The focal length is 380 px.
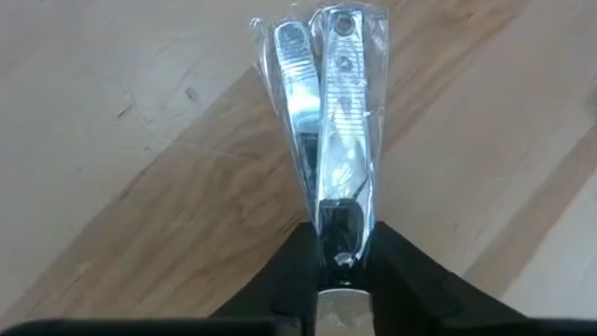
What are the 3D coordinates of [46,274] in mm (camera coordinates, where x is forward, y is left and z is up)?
(103, 67, -28)

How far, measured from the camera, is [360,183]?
101 millimetres

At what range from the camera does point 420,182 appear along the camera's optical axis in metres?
0.112

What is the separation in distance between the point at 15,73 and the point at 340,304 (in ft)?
0.350

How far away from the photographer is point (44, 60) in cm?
10.4

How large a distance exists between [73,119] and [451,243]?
113mm

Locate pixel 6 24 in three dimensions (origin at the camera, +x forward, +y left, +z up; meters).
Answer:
(0.103, 0.078, 0.038)

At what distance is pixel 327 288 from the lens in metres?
0.096

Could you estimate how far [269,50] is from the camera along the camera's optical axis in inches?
4.27

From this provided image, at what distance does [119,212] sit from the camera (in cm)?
10.5

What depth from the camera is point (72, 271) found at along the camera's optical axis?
103 mm

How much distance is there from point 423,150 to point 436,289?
5.5 centimetres

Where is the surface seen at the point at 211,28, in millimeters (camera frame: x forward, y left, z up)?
(108, 24, 39)

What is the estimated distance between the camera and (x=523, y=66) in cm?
11.6

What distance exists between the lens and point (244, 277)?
10.7 cm

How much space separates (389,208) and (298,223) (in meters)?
0.027

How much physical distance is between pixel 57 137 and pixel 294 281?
78 millimetres

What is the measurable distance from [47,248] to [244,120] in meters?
0.062
